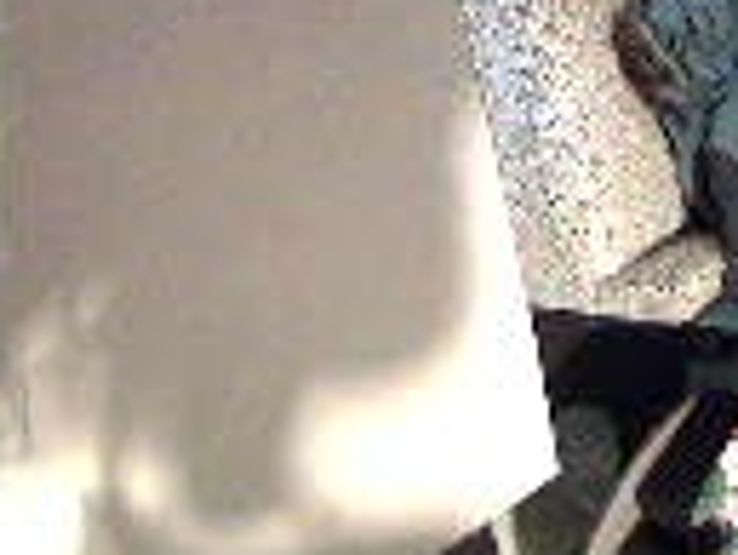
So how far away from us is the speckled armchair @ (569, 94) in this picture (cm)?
69.4 centimeters
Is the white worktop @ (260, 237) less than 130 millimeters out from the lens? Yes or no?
No
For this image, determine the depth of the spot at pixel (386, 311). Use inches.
8.3 inches
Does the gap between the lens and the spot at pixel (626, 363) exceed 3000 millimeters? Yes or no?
No
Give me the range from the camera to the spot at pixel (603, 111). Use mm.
728 millimeters
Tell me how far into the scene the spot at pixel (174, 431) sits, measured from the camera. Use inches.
6.9 inches
